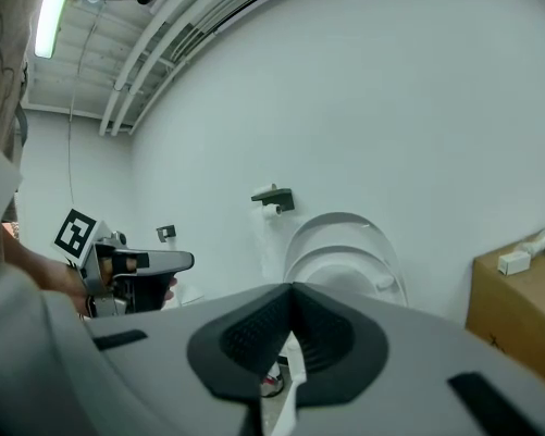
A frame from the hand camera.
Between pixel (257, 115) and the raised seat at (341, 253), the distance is 81 cm.
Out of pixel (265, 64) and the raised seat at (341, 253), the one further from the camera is pixel (265, 64).
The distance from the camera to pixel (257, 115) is 80 cm.
